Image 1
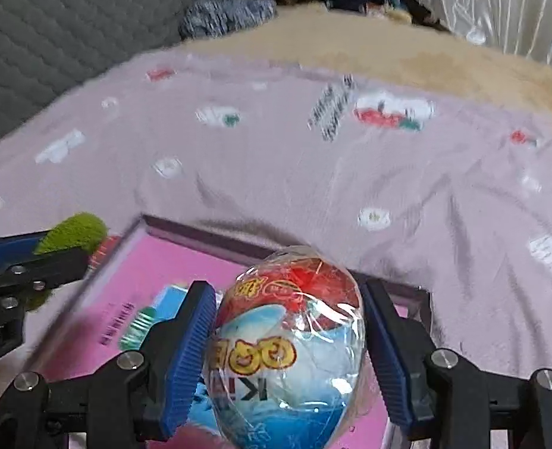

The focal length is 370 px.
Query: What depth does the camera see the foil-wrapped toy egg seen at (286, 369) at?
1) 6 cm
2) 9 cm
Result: 2) 9 cm
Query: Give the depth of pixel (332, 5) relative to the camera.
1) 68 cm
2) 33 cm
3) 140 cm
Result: 3) 140 cm
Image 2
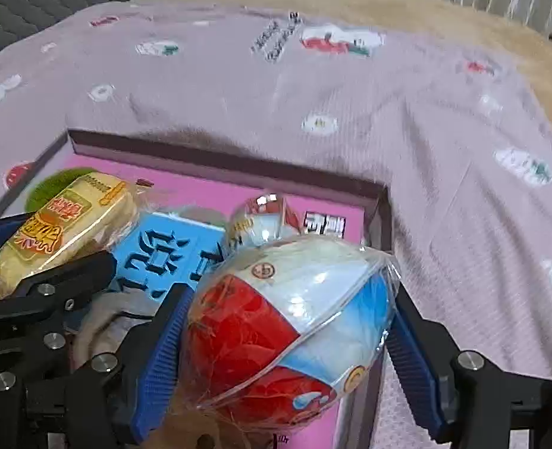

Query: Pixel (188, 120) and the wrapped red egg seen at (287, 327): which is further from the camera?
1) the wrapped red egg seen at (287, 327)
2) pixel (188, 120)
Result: 2) pixel (188, 120)
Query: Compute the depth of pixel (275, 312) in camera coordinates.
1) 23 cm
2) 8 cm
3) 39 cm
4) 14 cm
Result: 2) 8 cm
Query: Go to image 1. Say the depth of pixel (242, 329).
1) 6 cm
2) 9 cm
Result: 2) 9 cm
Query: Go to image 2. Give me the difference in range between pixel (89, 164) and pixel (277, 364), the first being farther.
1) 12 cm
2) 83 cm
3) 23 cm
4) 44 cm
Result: 3) 23 cm
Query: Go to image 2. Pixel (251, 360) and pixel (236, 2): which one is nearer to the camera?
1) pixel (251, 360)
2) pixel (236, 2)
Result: 1) pixel (251, 360)
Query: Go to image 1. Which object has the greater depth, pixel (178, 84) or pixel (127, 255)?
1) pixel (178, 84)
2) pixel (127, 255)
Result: 1) pixel (178, 84)
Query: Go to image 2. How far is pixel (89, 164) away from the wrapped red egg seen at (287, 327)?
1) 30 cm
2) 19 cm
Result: 1) 30 cm
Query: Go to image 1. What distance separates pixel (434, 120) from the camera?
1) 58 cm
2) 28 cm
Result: 1) 58 cm
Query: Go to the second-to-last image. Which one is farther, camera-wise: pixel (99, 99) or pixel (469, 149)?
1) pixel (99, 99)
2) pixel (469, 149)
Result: 1) pixel (99, 99)
